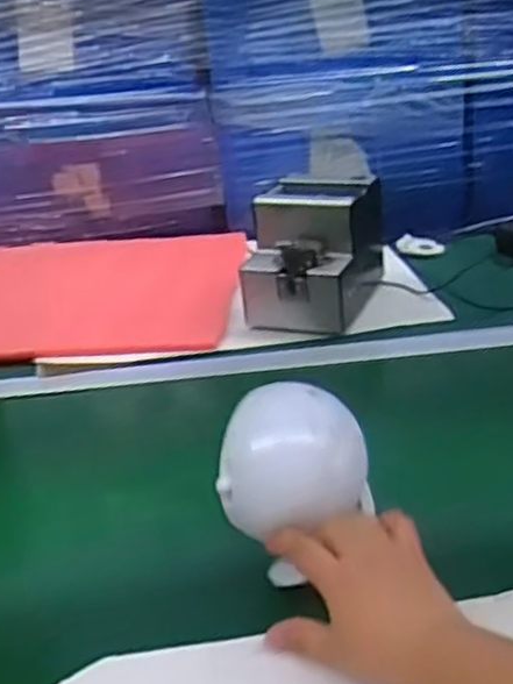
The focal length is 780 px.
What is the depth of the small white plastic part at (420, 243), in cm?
115.0
